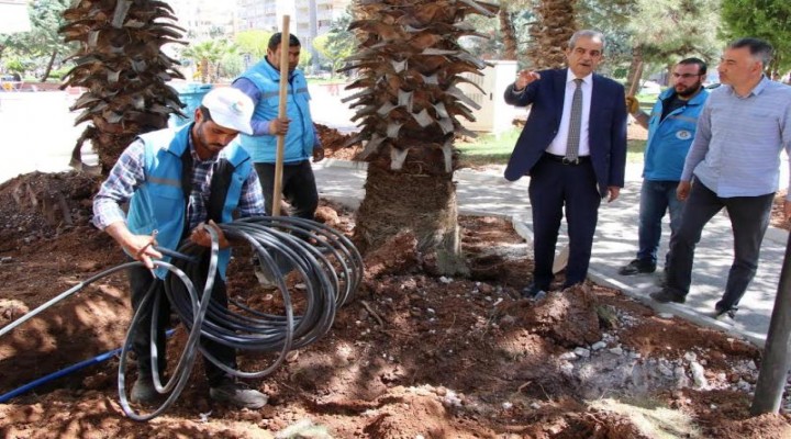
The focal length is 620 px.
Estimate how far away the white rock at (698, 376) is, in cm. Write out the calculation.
Edge pixels: (694, 361), (703, 388)
Actual size: about 16.9 cm
Apparent size = sqrt((703 - 694)^2 + (388 - 361)^2) = 28 px
Distance = focal length * actual size / apparent size = 620 * 16.9 / 28 = 374.2 cm
